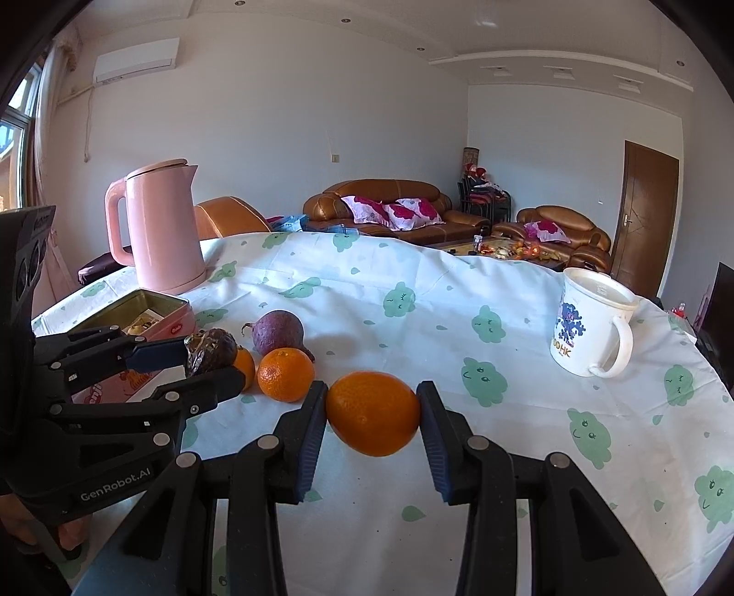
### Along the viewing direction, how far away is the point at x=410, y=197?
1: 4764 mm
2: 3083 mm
2: 3083 mm

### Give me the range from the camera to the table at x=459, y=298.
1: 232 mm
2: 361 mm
2: 361 mm

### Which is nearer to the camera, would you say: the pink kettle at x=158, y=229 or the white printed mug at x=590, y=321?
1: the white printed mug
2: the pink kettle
1: the white printed mug

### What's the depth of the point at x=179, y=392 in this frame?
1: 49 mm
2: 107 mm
2: 107 mm

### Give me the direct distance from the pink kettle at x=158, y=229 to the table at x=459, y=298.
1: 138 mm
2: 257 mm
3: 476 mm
3: 476 mm

